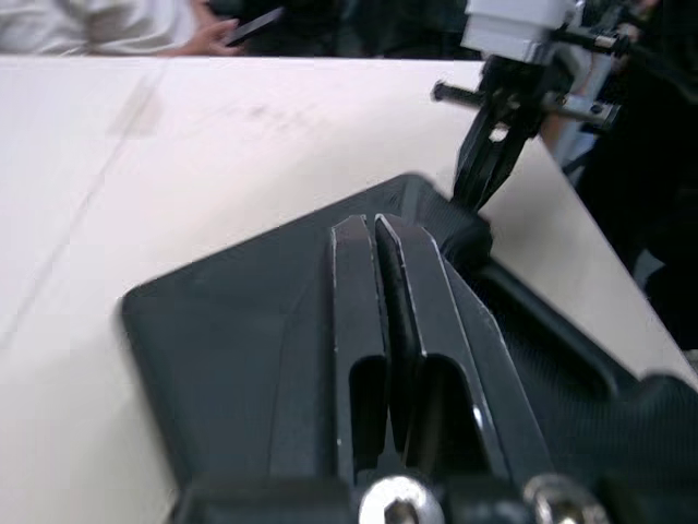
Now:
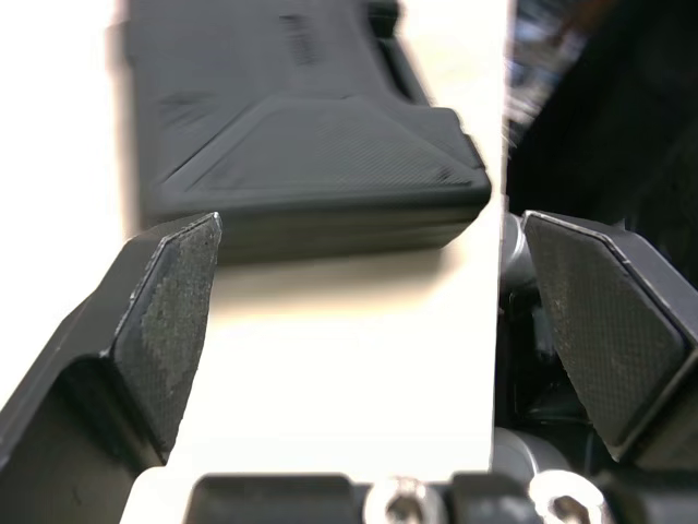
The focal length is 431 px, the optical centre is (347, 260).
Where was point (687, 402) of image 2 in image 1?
on the gripper
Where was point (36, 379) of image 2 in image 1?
on the gripper
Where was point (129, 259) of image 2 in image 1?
on the gripper
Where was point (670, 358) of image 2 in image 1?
on the gripper
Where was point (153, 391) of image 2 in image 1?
on the gripper
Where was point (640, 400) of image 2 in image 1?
on the gripper
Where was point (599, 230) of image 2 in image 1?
on the gripper
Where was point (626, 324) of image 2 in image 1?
on the gripper
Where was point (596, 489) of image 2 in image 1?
on the gripper
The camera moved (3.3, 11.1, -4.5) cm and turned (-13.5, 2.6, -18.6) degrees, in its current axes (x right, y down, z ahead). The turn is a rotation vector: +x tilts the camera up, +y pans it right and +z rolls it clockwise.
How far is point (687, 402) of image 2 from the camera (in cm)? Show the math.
In image 1: it moves with the camera, so can't triangulate
Depth by eye ≈ 5.8 cm
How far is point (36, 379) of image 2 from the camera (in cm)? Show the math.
In image 1: it moves with the camera, so can't triangulate
Depth by eye ≈ 5.3 cm
